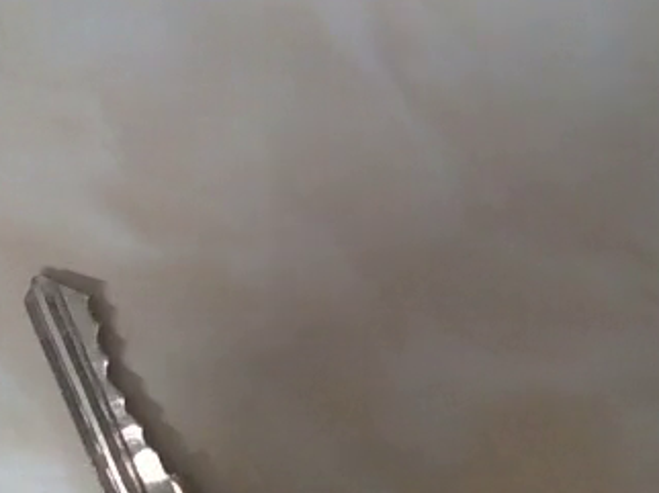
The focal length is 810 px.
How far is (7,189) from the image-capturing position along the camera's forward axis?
0.314 feet

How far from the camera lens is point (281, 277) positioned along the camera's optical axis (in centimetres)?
9.3

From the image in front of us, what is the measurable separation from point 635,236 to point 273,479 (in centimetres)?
5.0

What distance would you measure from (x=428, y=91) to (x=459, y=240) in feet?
0.06

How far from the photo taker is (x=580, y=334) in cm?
9.1

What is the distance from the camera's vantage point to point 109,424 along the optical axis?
0.10 meters

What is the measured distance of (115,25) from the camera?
0.307 feet

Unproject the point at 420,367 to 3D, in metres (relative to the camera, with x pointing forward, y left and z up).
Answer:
(0.092, -0.010, -0.014)

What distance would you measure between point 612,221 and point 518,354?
0.71 inches

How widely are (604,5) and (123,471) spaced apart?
0.253 ft

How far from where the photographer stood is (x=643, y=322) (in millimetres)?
90

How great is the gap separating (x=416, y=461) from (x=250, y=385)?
0.02 meters

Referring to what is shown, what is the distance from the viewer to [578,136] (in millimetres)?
90

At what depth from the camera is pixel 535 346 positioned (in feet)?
0.30

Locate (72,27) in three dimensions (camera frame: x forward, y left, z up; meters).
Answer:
(0.094, 0.030, 0.025)

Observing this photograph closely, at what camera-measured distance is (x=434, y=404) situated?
93 millimetres

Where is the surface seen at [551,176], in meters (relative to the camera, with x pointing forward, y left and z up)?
(0.090, -0.025, 0.008)

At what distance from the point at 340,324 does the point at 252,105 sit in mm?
27
